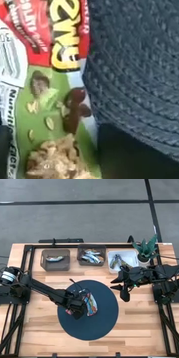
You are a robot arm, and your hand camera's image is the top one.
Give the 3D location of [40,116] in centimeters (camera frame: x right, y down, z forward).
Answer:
(-1.6, 0.9, 10.4)

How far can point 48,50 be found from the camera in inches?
3.99

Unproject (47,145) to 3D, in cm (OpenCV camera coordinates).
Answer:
(-1.4, 1.8, 10.4)

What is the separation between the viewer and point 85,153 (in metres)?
0.11

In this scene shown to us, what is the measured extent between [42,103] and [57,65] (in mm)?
13

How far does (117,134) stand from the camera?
0.10m

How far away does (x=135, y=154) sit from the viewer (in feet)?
0.28

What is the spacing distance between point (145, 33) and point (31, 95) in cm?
4.8

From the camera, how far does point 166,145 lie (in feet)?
0.43

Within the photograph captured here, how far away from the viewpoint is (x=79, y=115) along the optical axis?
106 millimetres

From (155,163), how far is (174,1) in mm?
66

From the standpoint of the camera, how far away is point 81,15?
0.337 feet

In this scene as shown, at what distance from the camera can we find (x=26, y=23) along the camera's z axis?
9.9 centimetres

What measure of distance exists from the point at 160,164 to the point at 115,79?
0.05 meters

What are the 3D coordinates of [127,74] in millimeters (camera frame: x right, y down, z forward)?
(13, -5, 121)

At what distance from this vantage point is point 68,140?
10.6cm
